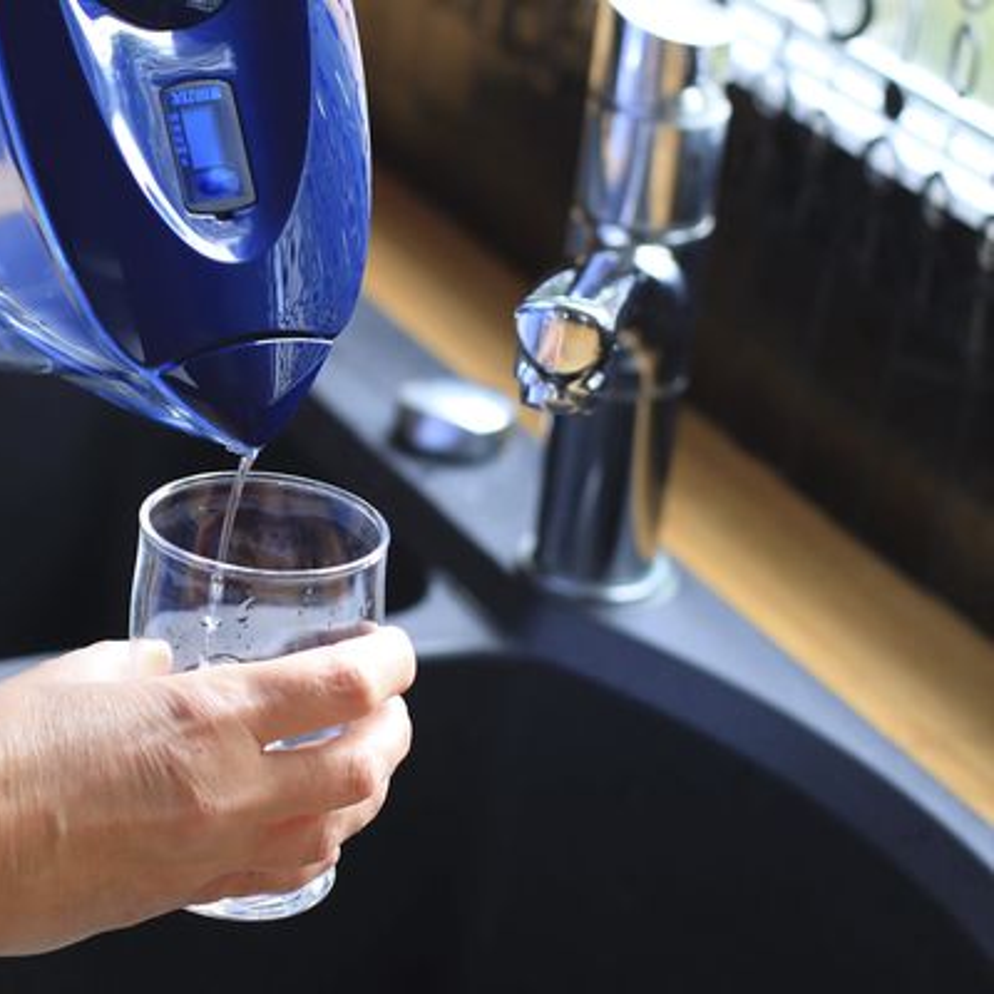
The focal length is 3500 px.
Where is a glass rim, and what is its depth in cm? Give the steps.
Pixel: (259, 570)
Opposite edges: (140, 518), (391, 540)
Size in the image = √((391 − 140)² + (540 − 518)²) = 252 px
Real size ≈ 7.2 cm
Distance = focal length × real size ÷ size in the image = 3500 × 7.2 ÷ 252 = 100.0 cm
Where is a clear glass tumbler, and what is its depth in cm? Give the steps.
Pixel: (259, 592)
Opposite edges: (254, 478), (269, 920)
Size in the image = √((269 − 254)² + (920 − 478)²) = 442 px
Real size ≈ 12.7 cm
Distance = focal length × real size ÷ size in the image = 3500 × 12.7 ÷ 442 = 100.6 cm
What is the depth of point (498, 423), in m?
1.343
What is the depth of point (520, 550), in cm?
126.7
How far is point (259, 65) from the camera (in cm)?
97.0
